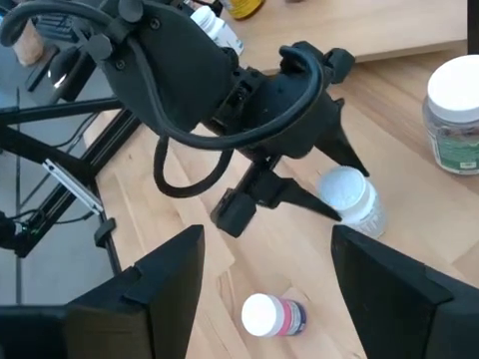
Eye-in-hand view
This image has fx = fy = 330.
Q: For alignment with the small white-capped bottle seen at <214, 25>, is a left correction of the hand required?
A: yep
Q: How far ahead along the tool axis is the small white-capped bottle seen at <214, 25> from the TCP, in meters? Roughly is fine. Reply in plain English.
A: The fingertips would come level with the small white-capped bottle seen at <214, 25> after a forward move of 0.43 meters.
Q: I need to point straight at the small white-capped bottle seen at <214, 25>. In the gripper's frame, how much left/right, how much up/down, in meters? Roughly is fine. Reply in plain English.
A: Aligning the claw with the small white-capped bottle seen at <214, 25> in the gripper frame takes 0.05 meters left and 0.10 meters up.
